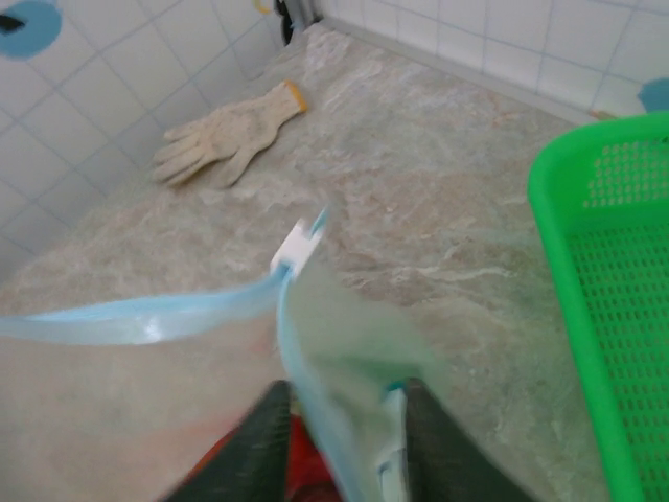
end effector to the green basket at (598, 190) axial (millimetres): 271
the green basket at (598, 190) left or right of hand: right
